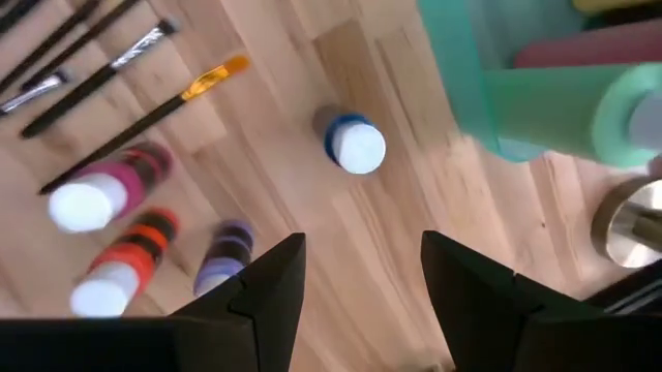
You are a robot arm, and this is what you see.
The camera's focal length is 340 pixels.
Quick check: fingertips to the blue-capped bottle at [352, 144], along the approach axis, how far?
Depth-wise, along the approach, the blue-capped bottle at [352, 144] lies in front of the fingers by 7.7 cm.
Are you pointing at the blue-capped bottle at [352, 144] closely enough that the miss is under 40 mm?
yes
